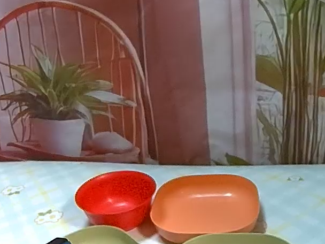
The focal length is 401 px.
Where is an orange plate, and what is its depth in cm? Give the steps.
Position in the image: (206, 208)
Opposite edges: (149, 215), (259, 197)
Size in the image = sqrt((259 - 149)**2 + (215 - 197)**2) = 111 px
Real size ~ 15.9 cm
Distance = focal length * real size / size in the image = 401 * 15.9 / 111 = 57.4 cm
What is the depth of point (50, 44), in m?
0.76
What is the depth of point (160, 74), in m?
0.75
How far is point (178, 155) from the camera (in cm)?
82.2
